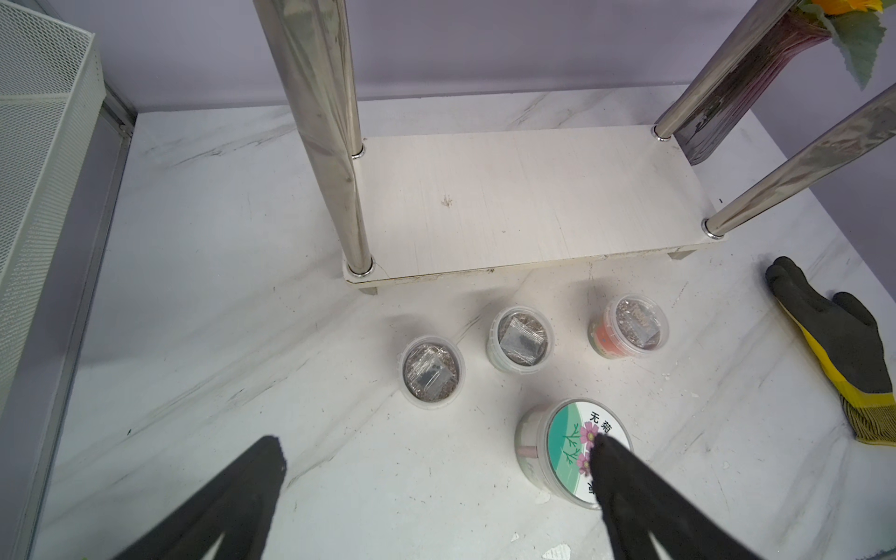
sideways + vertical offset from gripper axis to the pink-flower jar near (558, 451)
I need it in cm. 10.4 centimeters to the right and 16.6 centimeters down.
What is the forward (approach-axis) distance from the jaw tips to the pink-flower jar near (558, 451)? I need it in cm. 12.0 centimeters.
